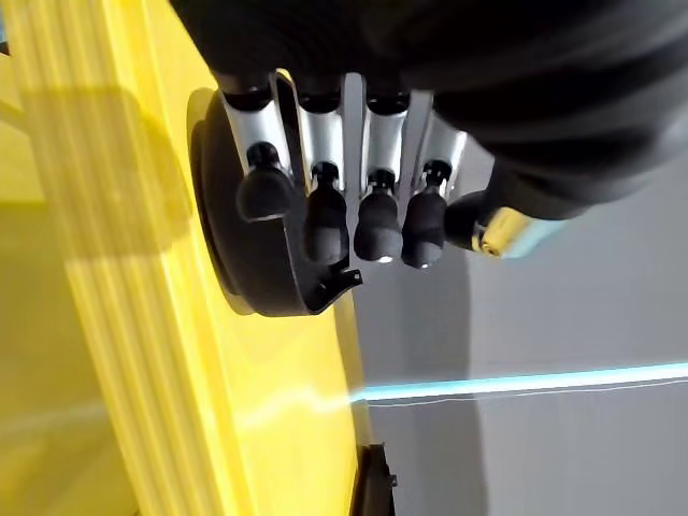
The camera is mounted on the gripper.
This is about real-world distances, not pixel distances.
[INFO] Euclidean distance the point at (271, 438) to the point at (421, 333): 0.748 metres.
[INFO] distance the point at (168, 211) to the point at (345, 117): 0.088 metres.
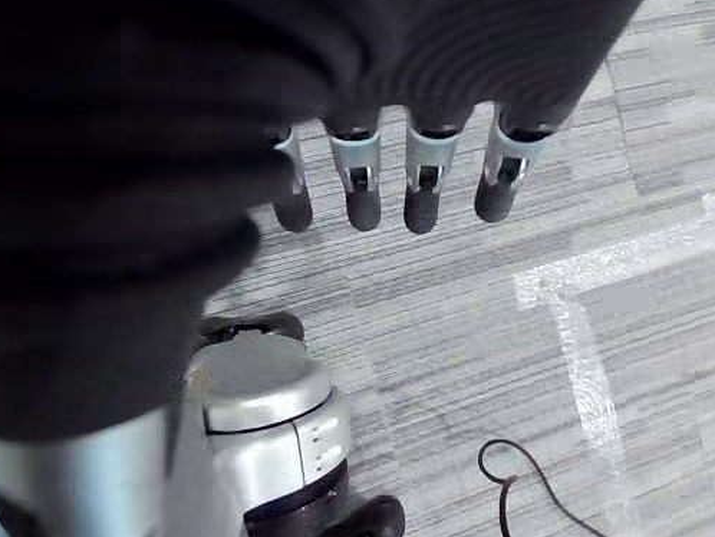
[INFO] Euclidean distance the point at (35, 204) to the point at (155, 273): 0.016 metres.
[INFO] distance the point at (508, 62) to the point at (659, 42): 0.848 metres.
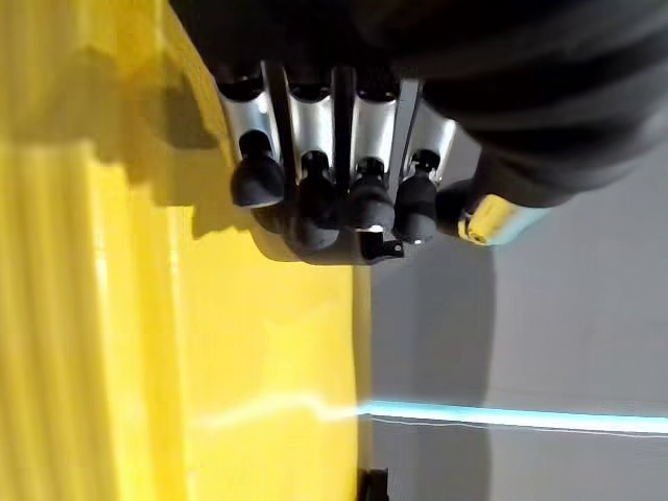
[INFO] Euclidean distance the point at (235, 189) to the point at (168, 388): 0.071 metres.
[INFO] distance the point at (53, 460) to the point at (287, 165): 0.106 metres.
